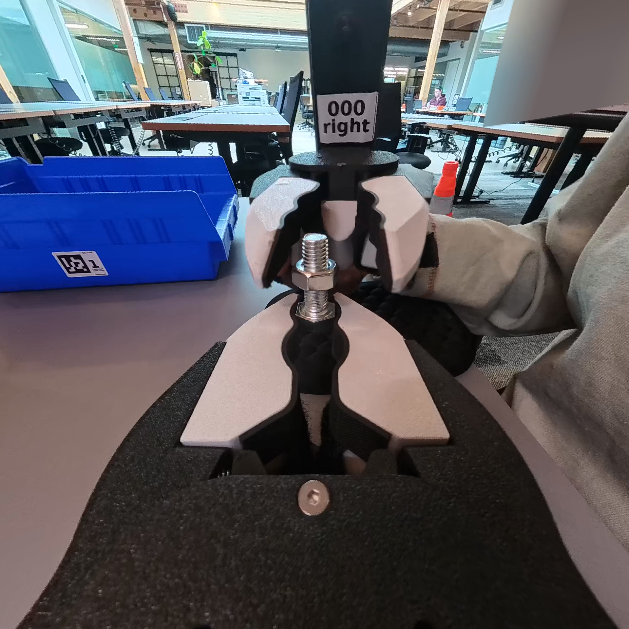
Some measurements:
<question>In this image, which is closer: point (333, 298) or point (489, 298)?</question>
<answer>point (333, 298)</answer>
<question>Identify the one closer to the camera: point (183, 324) or point (263, 351).</question>
<answer>point (263, 351)</answer>
<question>please estimate depth for point (455, 316)
Give it in centimeters.</question>
<answer>around 24 cm</answer>
<question>Of point (89, 352) and point (117, 452), which is a longer way from the camera?</question>
<answer>point (89, 352)</answer>
